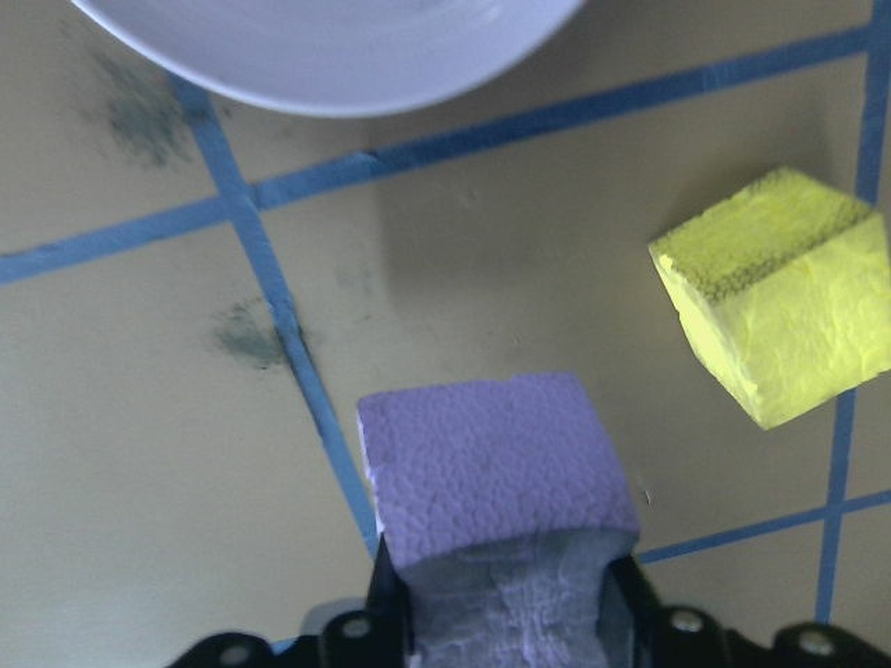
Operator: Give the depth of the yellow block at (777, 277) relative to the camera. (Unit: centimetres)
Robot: 20.6 cm
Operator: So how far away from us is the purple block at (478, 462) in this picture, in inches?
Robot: 5.7 in
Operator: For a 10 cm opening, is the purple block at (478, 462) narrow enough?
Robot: yes
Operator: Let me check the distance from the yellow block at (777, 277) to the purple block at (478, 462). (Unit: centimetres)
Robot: 12.5 cm
